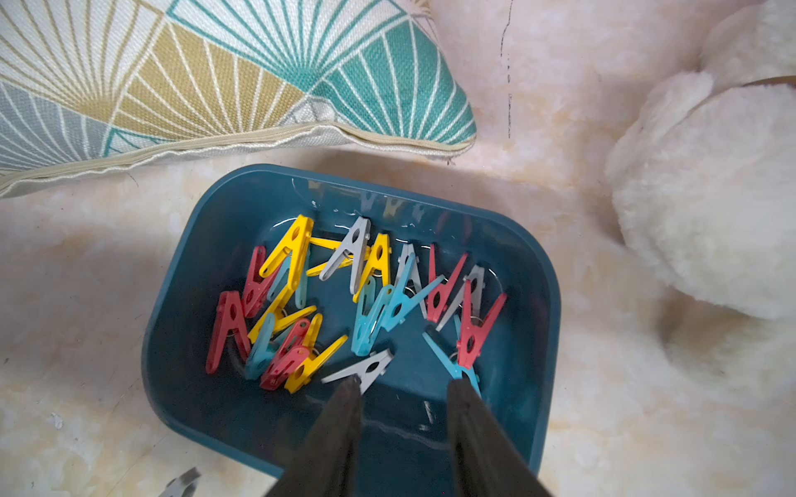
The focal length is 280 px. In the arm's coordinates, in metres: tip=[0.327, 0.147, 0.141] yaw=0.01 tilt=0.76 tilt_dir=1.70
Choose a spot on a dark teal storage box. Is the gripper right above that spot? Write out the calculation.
Dark teal storage box: at (250, 423)
Going straight down, the gripper lands at: (420, 364)
Error right in the picture ≈ -0.108 m
Error up in the picture ≈ -0.031 m
Picture right, in the arm's axes = (cos(yaw), sin(yaw)) = (cos(0.01), sin(0.01)) = (1.000, 0.010)
Picture up, in the arm's axes = (-sin(yaw), cos(yaw)) = (-0.010, 1.000)
Move = error right × picture right + error up × picture up = -0.108 × (1.000, 0.010) + (-0.031) × (-0.010, 1.000) = (-0.108, -0.032) m
Goal = tip + move = (0.327, 0.147) + (-0.108, -0.032) = (0.219, 0.115) m
Distance to move = √((-0.108)² + (-0.032)²) = 0.113 m
Lined up (within 0.02 m)? 0.113 ≥ 0.02, so no
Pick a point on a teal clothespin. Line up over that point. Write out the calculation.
Teal clothespin: at (454, 366)
Going straight down, the gripper lands at: (420, 364)
Error right in the picture ≈ 0.025 m
Error up in the picture ≈ 0.000 m
Picture right, in the arm's axes = (cos(yaw), sin(yaw)) = (cos(0.01), sin(0.01)) = (1.000, 0.010)
Picture up, in the arm's axes = (-sin(yaw), cos(yaw)) = (-0.010, 1.000)
Move = error right × picture right + error up × picture up = 0.025 × (1.000, 0.010) + 0.000 × (-0.010, 1.000) = (0.025, 0.000) m
Goal = tip + move = (0.327, 0.147) + (0.025, 0.000) = (0.352, 0.147) m
Distance to move = √(0.025² + 0.000²) = 0.025 m
Already lined up (within 0.02 m)? 0.025 ≥ 0.02, so no
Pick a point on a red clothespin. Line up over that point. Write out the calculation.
Red clothespin: at (230, 322)
Going straight down, the gripper lands at: (420, 364)
Error right in the picture ≈ -0.149 m
Error up in the picture ≈ 0.029 m
Picture right, in the arm's axes = (cos(yaw), sin(yaw)) = (cos(0.01), sin(0.01)) = (1.000, 0.010)
Picture up, in the arm's axes = (-sin(yaw), cos(yaw)) = (-0.010, 1.000)
Move = error right × picture right + error up × picture up = -0.149 × (1.000, 0.010) + 0.029 × (-0.010, 1.000) = (-0.149, 0.028) m
Goal = tip + move = (0.327, 0.147) + (-0.149, 0.028) = (0.178, 0.175) m
Distance to move = √((-0.149)² + 0.028²) = 0.152 m
Already lined up (within 0.02 m)? 0.152 ≥ 0.02, so no
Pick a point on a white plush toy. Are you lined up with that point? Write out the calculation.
White plush toy: at (700, 168)
Going straight down, the gripper lands at: (420, 364)
Error right in the picture ≈ 0.143 m
Error up in the picture ≈ 0.095 m
Picture right, in the arm's axes = (cos(yaw), sin(yaw)) = (cos(0.01), sin(0.01)) = (1.000, 0.010)
Picture up, in the arm's axes = (-sin(yaw), cos(yaw)) = (-0.010, 1.000)
Move = error right × picture right + error up × picture up = 0.143 × (1.000, 0.010) + 0.095 × (-0.010, 1.000) = (0.142, 0.096) m
Goal = tip + move = (0.327, 0.147) + (0.142, 0.096) = (0.469, 0.243) m
Distance to move = √(0.142² + 0.096²) = 0.171 m
Lined up (within 0.02 m)? 0.171 ≥ 0.02, so no
